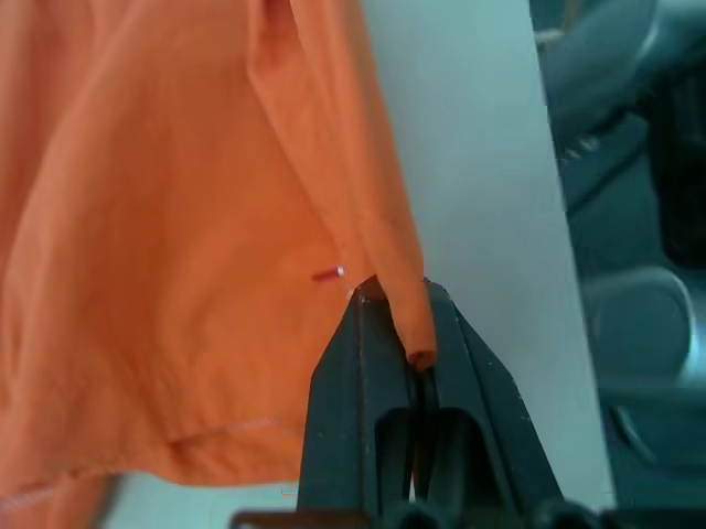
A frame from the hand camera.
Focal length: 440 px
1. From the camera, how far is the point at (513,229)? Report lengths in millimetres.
169
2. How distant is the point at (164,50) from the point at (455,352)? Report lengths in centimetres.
15.6
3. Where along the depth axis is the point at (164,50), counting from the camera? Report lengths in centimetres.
15.9
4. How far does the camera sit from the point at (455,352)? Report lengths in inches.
2.7
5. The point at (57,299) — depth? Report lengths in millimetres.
132
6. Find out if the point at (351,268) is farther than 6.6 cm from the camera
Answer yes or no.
yes
